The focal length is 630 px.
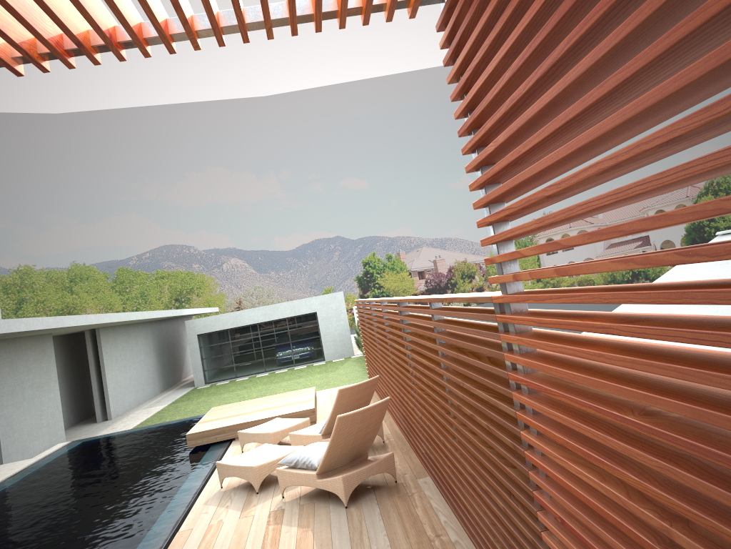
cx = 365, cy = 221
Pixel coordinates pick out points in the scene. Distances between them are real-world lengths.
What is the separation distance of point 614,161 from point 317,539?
454 cm

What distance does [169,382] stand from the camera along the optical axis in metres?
28.4

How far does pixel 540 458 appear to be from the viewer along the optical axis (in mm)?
2618

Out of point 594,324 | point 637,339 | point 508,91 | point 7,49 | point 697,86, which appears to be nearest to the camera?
point 697,86

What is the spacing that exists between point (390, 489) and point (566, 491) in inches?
152

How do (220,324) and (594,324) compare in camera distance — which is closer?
(594,324)

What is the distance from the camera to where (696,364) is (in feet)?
4.61

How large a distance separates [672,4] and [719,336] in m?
0.67

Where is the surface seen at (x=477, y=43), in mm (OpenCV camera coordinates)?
(441, -700, 2491)

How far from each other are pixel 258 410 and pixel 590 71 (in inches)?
395

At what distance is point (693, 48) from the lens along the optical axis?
1.29m

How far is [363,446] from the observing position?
20.3 feet

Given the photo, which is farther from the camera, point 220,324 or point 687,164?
point 220,324

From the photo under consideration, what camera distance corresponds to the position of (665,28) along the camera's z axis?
1.40 metres

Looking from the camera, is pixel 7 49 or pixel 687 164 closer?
pixel 687 164

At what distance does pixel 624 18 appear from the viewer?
1532 millimetres

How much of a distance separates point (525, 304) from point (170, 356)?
95.0 feet

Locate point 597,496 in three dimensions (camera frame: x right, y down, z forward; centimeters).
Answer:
(77, 92, 210)

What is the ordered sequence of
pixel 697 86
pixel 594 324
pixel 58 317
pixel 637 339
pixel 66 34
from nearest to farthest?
pixel 697 86
pixel 594 324
pixel 66 34
pixel 637 339
pixel 58 317

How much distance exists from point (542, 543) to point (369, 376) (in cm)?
1027

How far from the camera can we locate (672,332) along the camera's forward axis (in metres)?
1.42

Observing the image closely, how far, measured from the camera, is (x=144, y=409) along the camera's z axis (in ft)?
70.2

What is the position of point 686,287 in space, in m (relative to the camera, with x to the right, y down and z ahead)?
(0.71, 0.15, 1.40)
